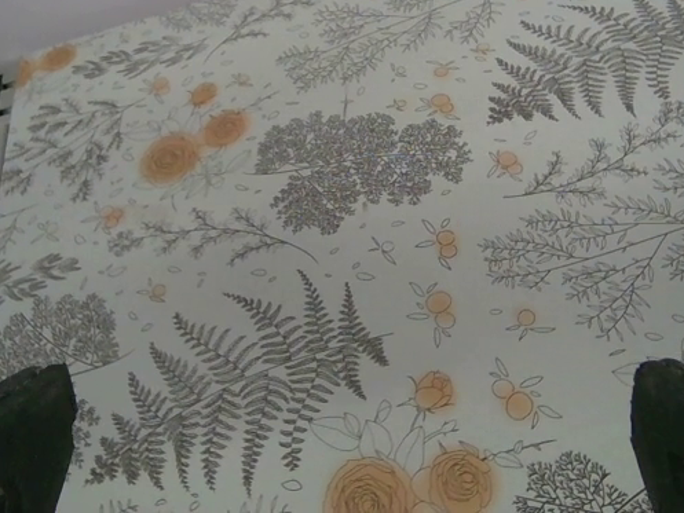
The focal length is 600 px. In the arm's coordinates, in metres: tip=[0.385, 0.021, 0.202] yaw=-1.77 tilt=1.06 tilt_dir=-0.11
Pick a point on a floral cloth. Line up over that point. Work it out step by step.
Floral cloth: at (504, 161)
Where the gripper would land: below the image
Gap right in the image ≈ 0.059 m
Gap up in the image ≈ 0.180 m
Image right, in the arm's axes = (cos(yaw), sin(yaw)) = (cos(-1.77), sin(-1.77)) = (-0.198, -0.980)
Image up, in the arm's axes = (-sin(yaw), cos(yaw)) = (0.980, -0.198)
Move = gap right × image right + gap up × image up = 0.059 × (-0.198, -0.980) + 0.180 × (0.980, -0.198) = (0.165, -0.093) m
Target = tip + move = (0.385, 0.021) + (0.165, -0.093) = (0.550, -0.072) m
Distance to move = √(0.165² + (-0.093)²) = 0.189 m
Lined up to begin with (within 0.02 m)? 0.189 ≥ 0.02, so no
